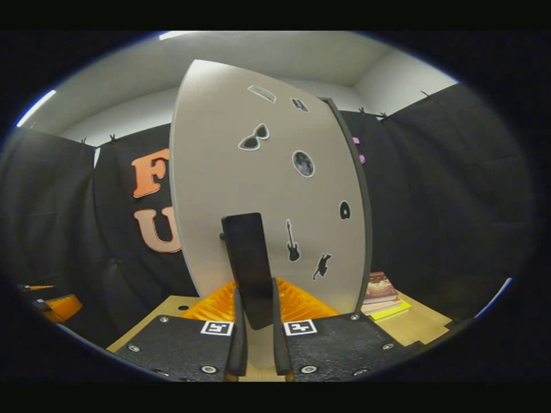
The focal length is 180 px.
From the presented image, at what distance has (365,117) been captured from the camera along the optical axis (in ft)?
3.115

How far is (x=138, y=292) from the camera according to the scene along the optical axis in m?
0.665

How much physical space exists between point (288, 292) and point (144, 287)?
109.2 centimetres

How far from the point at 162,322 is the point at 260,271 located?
0.088 m

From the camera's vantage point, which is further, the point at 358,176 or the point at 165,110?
the point at 165,110

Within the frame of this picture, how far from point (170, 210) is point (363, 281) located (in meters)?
0.886

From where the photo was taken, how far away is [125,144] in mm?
667

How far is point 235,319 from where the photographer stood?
0.075 m

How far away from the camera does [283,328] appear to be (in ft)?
0.211

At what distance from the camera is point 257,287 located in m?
0.124

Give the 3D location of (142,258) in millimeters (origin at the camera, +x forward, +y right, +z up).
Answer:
(747, -778, -334)

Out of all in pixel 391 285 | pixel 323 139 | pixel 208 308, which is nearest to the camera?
pixel 208 308

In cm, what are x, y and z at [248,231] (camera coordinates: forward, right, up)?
(12.4, -2.0, -2.0)

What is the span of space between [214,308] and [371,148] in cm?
120.1

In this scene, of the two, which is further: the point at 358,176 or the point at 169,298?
the point at 169,298

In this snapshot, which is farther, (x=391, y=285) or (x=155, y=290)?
(x=155, y=290)

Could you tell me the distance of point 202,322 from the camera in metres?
0.063

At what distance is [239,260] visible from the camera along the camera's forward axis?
0.119 m

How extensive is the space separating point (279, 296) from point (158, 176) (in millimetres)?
942

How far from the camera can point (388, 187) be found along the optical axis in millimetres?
909

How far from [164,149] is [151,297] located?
1.038 metres

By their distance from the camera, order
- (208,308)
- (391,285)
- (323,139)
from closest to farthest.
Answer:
1. (208,308)
2. (323,139)
3. (391,285)

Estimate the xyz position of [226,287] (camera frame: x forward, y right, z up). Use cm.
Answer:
(12.4, -3.9, -7.5)
